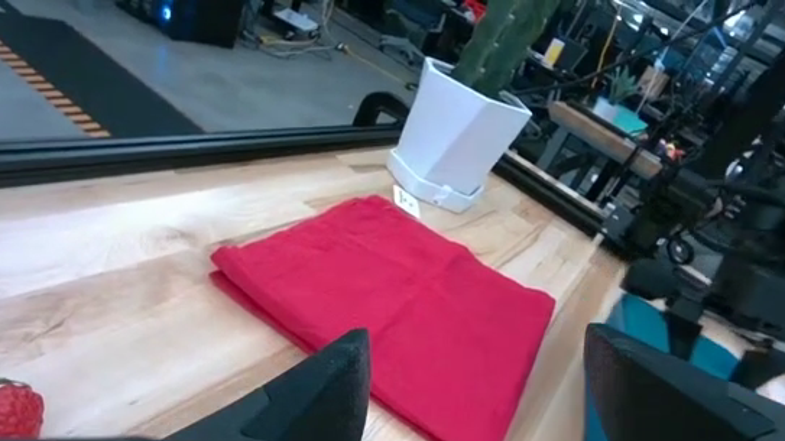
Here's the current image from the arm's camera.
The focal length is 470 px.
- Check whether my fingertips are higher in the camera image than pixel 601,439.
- Yes.
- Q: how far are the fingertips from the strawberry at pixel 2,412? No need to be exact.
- The strawberry at pixel 2,412 is 19 centimetres away.
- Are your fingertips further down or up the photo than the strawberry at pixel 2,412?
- The fingertips are further up in the photo.
